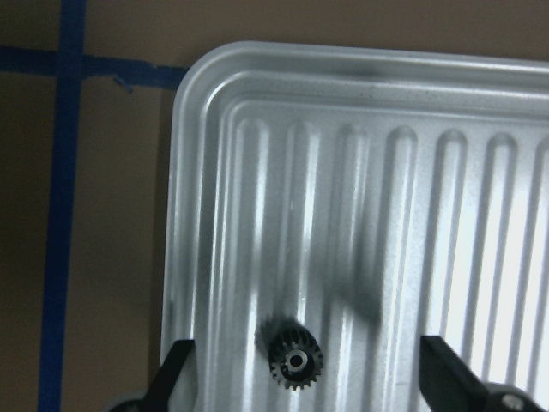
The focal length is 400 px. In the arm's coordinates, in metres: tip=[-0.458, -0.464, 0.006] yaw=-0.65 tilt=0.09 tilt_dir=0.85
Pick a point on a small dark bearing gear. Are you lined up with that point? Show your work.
Small dark bearing gear: pixel (293, 361)
Going straight down, the gripper lands at: (305, 349)
Offset right in the image ≈ -0.005 m
Offset up in the image ≈ -0.005 m
Image right, in the arm's axes = (cos(yaw), sin(yaw)) = (cos(-0.65), sin(-0.65)) = (0.796, -0.605)
Image up, in the arm's axes = (-sin(yaw), cos(yaw)) = (0.605, 0.796)
Move = offset right × image right + offset up × image up = -0.005 × (0.796, -0.605) + (-0.005) × (0.605, 0.796) = (-0.007, -0.001) m
New position = tip + move = (-0.458, -0.464) + (-0.007, -0.001) = (-0.465, -0.465) m
Distance to move = √((-0.007)² + (-0.001)²) = 0.007 m
Lined up (within 0.02 m)? 0.007 < 0.02, so yes
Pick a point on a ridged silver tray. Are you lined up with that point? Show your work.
Ridged silver tray: pixel (258, 86)
Going straight down, the gripper lands at: (305, 349)
Offset right in the image ≈ -0.016 m
Offset up in the image ≈ 0.106 m
Image right, in the arm's axes = (cos(yaw), sin(yaw)) = (cos(-0.65), sin(-0.65)) = (0.796, -0.605)
Image up, in the arm's axes = (-sin(yaw), cos(yaw)) = (0.605, 0.796)
Move = offset right × image right + offset up × image up = -0.016 × (0.796, -0.605) + 0.106 × (0.605, 0.796) = (0.051, 0.094) m
New position = tip + move = (-0.458, -0.464) + (0.051, 0.094) = (-0.407, -0.370) m
Distance to move = √(0.051² + 0.094²) = 0.107 m
Lined up (within 0.02 m)? 0.107 ≥ 0.02, so no
